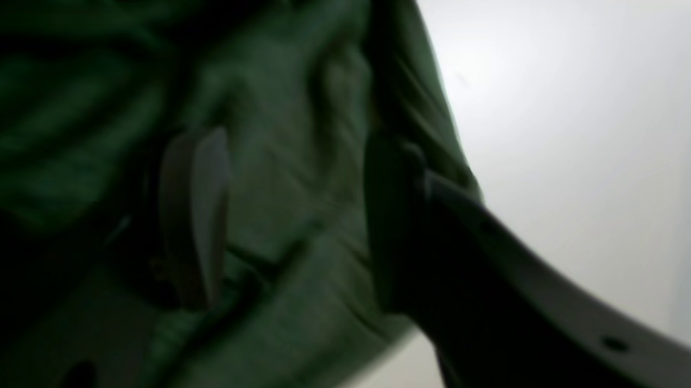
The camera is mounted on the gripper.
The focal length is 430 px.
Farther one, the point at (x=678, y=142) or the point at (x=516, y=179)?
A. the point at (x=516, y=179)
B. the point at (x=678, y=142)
B
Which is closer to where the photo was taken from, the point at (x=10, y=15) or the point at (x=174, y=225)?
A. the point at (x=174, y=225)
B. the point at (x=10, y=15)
A
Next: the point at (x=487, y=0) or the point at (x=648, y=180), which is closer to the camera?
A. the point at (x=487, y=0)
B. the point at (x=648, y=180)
A
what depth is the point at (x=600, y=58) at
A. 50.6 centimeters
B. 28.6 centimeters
B
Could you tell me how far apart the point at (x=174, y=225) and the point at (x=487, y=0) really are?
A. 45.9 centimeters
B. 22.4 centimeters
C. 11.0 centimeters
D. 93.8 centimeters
B
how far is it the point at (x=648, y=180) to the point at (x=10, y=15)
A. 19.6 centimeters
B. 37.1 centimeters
B
